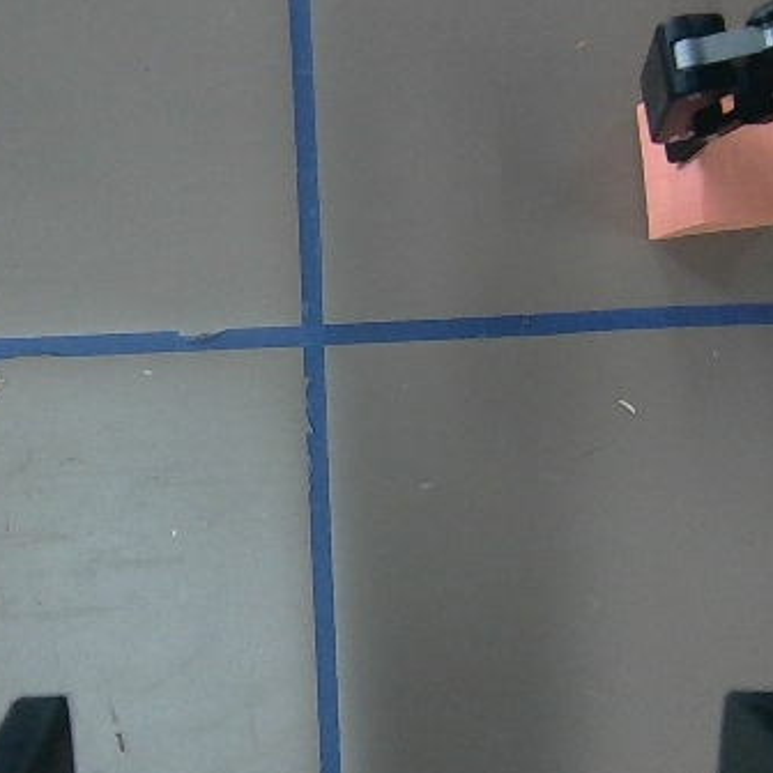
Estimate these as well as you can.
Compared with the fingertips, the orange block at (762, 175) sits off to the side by 0.167 metres to the right.
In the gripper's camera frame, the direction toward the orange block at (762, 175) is up.
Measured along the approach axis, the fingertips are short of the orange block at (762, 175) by 0.319 metres.
